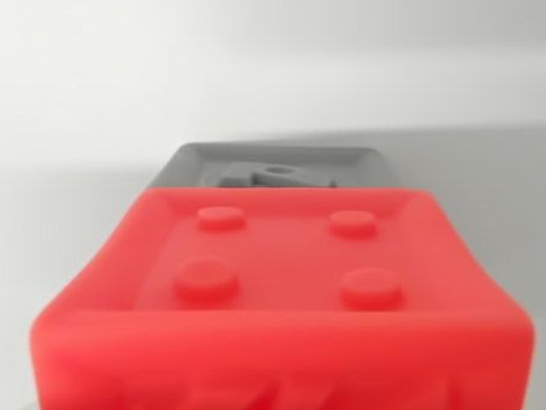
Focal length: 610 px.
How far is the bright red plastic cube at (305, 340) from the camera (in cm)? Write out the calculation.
True span ≈ 5.5 cm
Opposite edges: (33, 340), (532, 340)
Span in the image = 532 − 33 = 499 px
Distance from the camera = focal length × true span / span in the image = 610 × 5.5 / 499 = 6.7 cm
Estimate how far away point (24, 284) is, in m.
0.178
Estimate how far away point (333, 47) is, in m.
0.160
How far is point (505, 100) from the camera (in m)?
0.165
